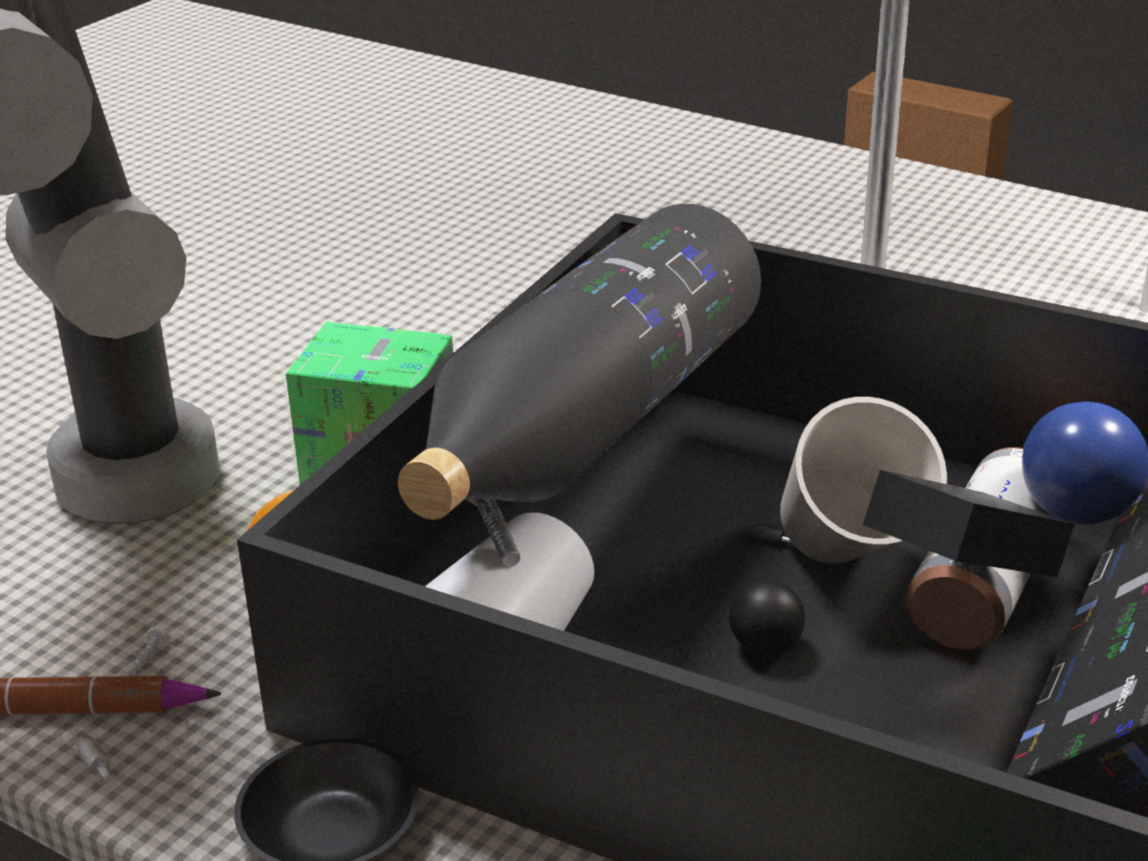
I need the width of the bottle.
[A] 57 mm [B] 84 mm [C] 27 mm [D] 39 mm
[B] 84 mm
What depth does the camera see the bolt at (497,531) at?
[A] 1473 mm [B] 508 mm [C] 299 mm [D] 865 mm
[D] 865 mm
